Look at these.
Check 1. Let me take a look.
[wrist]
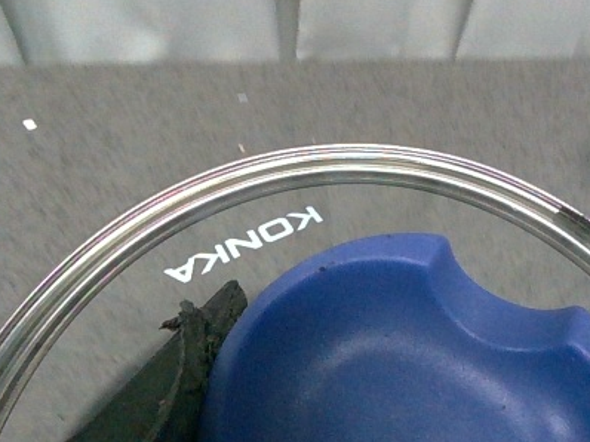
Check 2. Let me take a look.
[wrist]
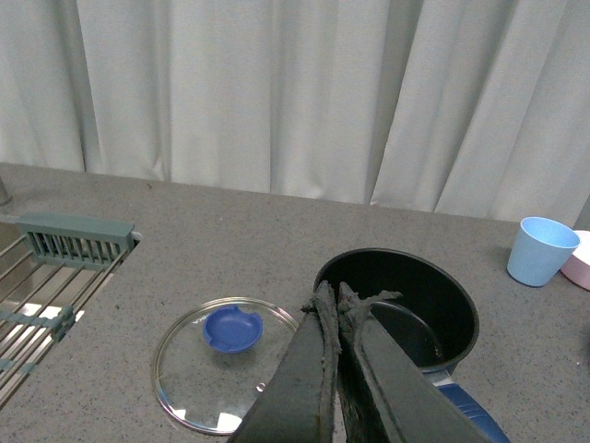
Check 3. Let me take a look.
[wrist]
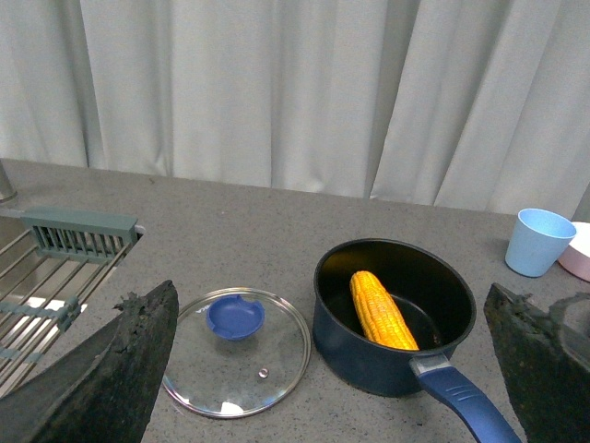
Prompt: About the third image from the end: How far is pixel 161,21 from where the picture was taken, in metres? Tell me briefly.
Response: 0.417 m.

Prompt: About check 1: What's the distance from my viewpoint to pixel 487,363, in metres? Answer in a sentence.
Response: I'd estimate 0.084 m.

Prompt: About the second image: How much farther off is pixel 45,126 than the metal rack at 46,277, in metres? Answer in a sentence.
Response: It's 0.117 m deeper.

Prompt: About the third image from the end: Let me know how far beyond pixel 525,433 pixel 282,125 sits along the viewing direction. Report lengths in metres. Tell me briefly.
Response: Estimated 0.316 m.

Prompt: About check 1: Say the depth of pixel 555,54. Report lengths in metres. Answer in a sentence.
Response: That's 0.444 m.

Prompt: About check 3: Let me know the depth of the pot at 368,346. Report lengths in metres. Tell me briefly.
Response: Depth: 0.333 m.

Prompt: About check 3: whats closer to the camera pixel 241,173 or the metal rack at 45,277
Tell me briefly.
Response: Looks like the metal rack at 45,277.

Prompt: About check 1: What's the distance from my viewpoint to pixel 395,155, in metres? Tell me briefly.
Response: 0.150 m, roughly.

